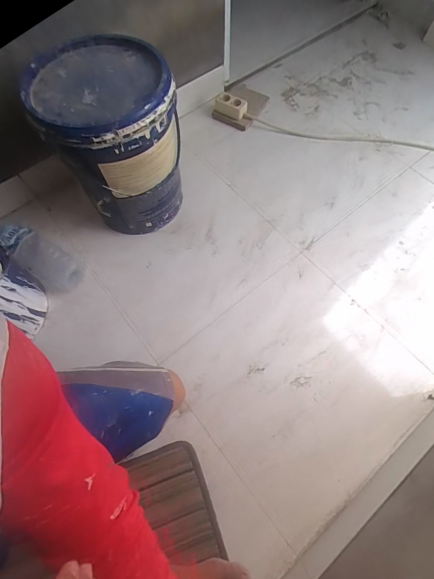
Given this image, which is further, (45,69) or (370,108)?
(370,108)

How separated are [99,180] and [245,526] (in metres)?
0.794

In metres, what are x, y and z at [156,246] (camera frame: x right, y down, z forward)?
(-0.177, -0.124, 0.883)

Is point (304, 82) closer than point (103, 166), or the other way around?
point (103, 166)

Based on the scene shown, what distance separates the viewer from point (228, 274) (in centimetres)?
84.8

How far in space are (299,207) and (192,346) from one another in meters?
0.527

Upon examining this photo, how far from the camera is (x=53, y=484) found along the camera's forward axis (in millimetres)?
235

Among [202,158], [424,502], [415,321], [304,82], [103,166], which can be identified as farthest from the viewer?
[304,82]

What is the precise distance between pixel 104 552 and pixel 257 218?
2.664 ft

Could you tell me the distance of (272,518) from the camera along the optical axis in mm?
618

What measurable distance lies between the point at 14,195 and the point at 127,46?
1.710ft

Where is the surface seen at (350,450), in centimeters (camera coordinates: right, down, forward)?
(29.1, 35.1, 66.2)

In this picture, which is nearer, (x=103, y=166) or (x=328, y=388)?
(x=103, y=166)

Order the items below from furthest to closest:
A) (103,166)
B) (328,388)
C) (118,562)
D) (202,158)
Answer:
(202,158) → (328,388) → (103,166) → (118,562)

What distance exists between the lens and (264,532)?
606 mm

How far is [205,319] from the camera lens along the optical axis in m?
0.794

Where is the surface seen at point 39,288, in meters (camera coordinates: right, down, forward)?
(-0.463, -0.001, 0.791)

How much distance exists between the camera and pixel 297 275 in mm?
841

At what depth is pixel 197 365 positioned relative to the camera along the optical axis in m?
0.745

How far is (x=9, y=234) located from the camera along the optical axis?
82.0cm

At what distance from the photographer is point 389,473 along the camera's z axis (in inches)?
25.35

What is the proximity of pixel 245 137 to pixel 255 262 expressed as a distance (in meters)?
0.504

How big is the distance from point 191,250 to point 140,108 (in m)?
0.384
